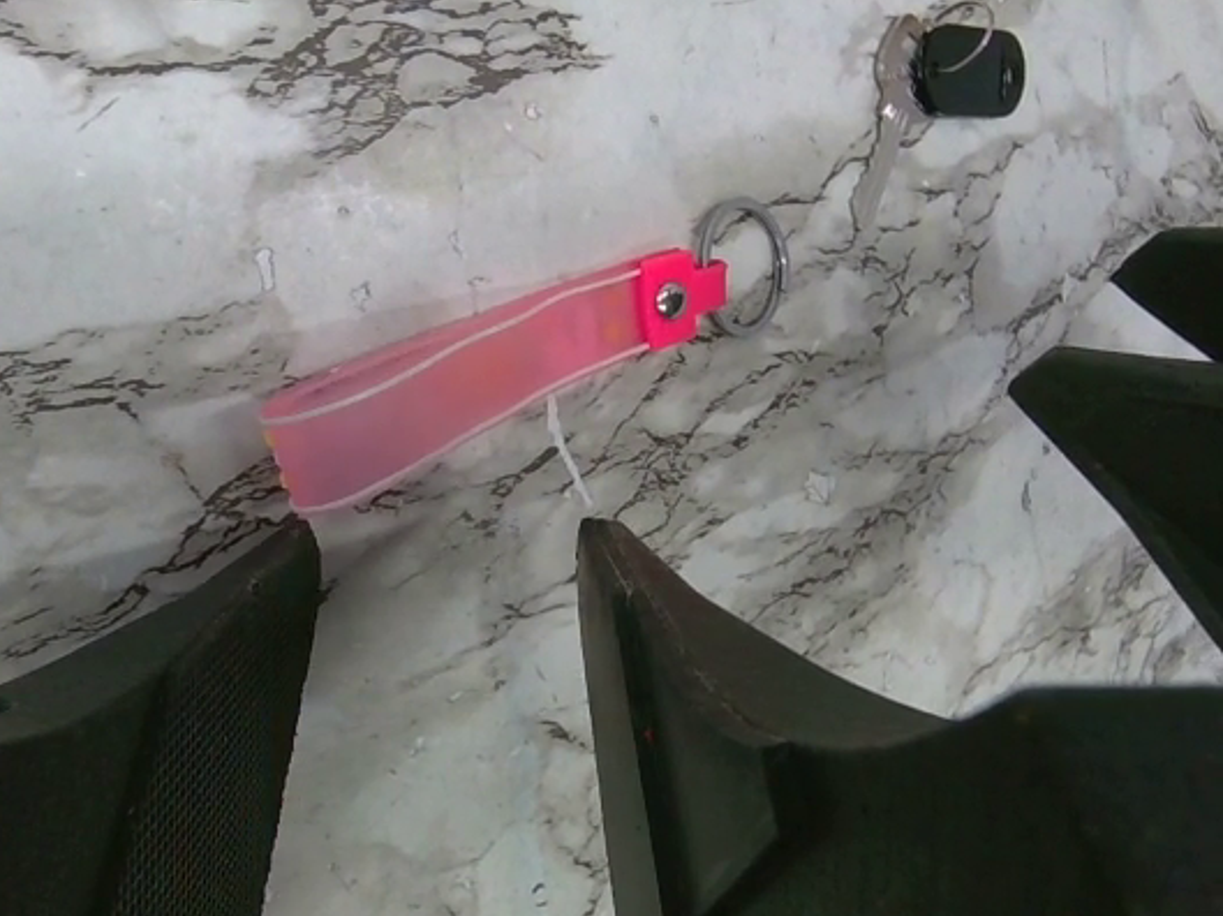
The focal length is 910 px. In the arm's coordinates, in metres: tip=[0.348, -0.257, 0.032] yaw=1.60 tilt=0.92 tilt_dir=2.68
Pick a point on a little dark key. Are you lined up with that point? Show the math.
Little dark key: at (979, 91)
Spot straight below the gripper: (401, 523)
Error right in the image: about 0.165 m
Error up in the image: about 0.097 m
Image right, in the arm's axes = (cos(yaw), sin(yaw)) = (cos(1.60), sin(1.60)) = (-0.029, 1.000)
Image up, in the arm's axes = (-sin(yaw), cos(yaw)) = (-1.000, -0.029)
Move = error right * image right + error up * image up = 0.165 * (-0.029, 1.000) + 0.097 * (-1.000, -0.029) = (-0.102, 0.162) m
Goal = tip + move = (0.348, -0.257) + (-0.102, 0.162) = (0.246, -0.095) m
Distance to move = sqrt((-0.102)^2 + 0.162^2) = 0.191 m
Lined up (within 0.02 m)? 0.191 >= 0.02, so no
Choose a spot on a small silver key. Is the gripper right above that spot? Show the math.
Small silver key: at (902, 109)
Spot straight below the gripper: (401, 523)
Error right in the image: about 0.137 m
Error up in the image: about 0.089 m
Image right, in the arm's axes = (cos(yaw), sin(yaw)) = (cos(1.60), sin(1.60)) = (-0.029, 1.000)
Image up, in the arm's axes = (-sin(yaw), cos(yaw)) = (-1.000, -0.029)
Move = error right * image right + error up * image up = 0.137 * (-0.029, 1.000) + 0.089 * (-1.000, -0.029) = (-0.093, 0.134) m
Goal = tip + move = (0.348, -0.257) + (-0.093, 0.134) = (0.255, -0.123) m
Distance to move = sqrt((-0.093)^2 + 0.134^2) = 0.163 m
Lined up (within 0.02 m)? 0.163 >= 0.02, so no
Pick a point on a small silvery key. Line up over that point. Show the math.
Small silvery key: at (937, 70)
Spot straight below the gripper: (401, 523)
Error right in the image: about 0.145 m
Error up in the image: about 0.099 m
Image right, in the arm's axes = (cos(yaw), sin(yaw)) = (cos(1.60), sin(1.60)) = (-0.029, 1.000)
Image up, in the arm's axes = (-sin(yaw), cos(yaw)) = (-1.000, -0.029)
Move = error right * image right + error up * image up = 0.145 * (-0.029, 1.000) + 0.099 * (-1.000, -0.029) = (-0.103, 0.142) m
Goal = tip + move = (0.348, -0.257) + (-0.103, 0.142) = (0.245, -0.115) m
Distance to move = sqrt((-0.103)^2 + 0.142^2) = 0.175 m
Lined up before the move (within 0.02 m)? 0.175 >= 0.02, so no
